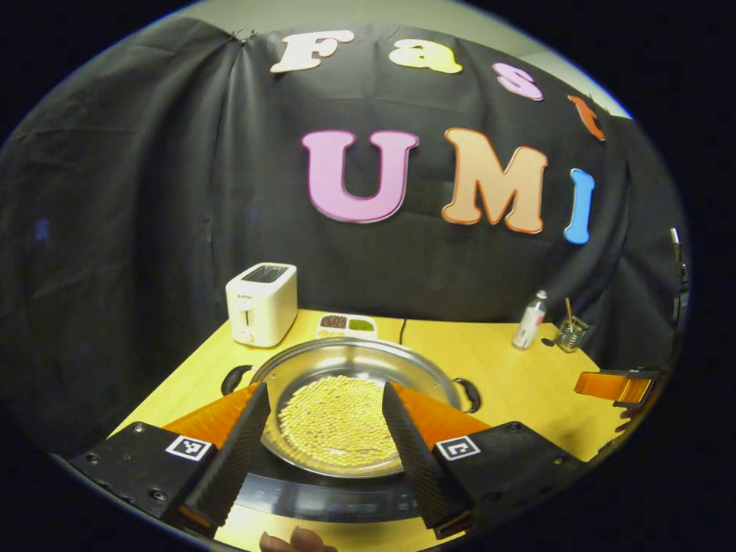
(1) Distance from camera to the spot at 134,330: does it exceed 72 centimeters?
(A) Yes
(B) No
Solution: (B)
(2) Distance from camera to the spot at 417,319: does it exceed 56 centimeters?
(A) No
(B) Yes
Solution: (B)
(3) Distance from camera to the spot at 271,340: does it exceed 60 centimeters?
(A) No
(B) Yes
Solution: (A)
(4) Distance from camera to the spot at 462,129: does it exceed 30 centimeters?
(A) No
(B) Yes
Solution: (B)
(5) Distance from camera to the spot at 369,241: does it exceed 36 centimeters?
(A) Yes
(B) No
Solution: (A)
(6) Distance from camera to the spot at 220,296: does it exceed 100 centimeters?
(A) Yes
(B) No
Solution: (B)
